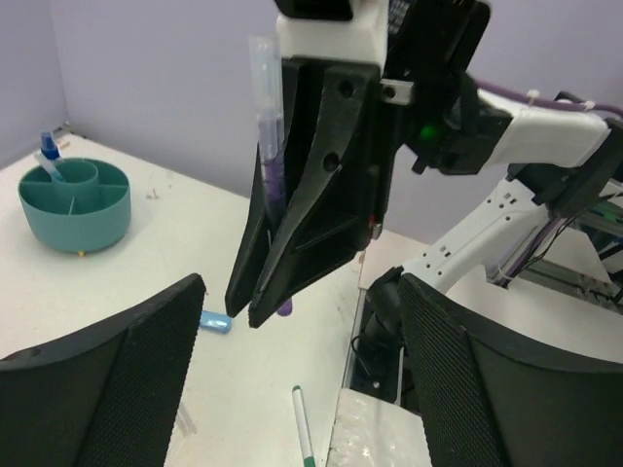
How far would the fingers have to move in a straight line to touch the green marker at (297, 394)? 16.6 inches
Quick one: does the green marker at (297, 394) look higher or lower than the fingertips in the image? lower
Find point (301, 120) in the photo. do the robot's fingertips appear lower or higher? lower
